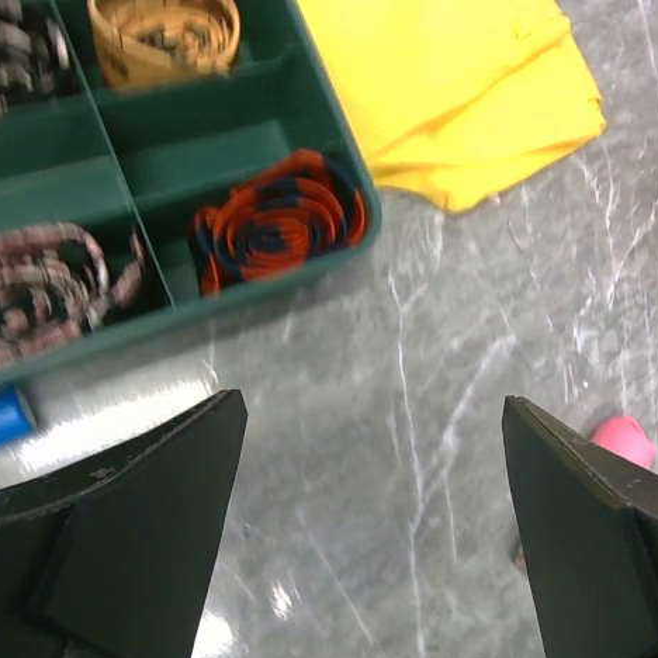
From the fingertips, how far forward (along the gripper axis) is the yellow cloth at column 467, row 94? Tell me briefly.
Close to 305 mm.
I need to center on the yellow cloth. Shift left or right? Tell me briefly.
right
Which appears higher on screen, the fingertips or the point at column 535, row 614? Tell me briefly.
In the image, the fingertips appear higher than the point at column 535, row 614.
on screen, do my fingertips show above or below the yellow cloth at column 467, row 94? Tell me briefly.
In the picture, the fingertips are below the yellow cloth at column 467, row 94.
